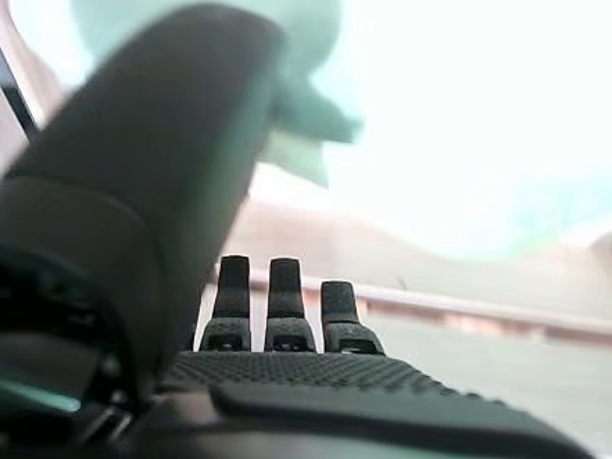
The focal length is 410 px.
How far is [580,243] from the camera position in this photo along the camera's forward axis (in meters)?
0.31

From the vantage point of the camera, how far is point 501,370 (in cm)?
25.8

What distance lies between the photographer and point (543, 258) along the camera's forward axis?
30.7cm

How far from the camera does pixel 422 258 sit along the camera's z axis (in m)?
0.30

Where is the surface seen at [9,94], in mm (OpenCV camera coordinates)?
(-109, -50, 142)

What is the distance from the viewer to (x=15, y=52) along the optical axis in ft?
0.46

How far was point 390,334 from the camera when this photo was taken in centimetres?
26.1

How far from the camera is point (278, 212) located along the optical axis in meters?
0.30

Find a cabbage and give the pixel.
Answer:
(465,107)

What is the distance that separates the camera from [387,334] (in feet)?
0.86
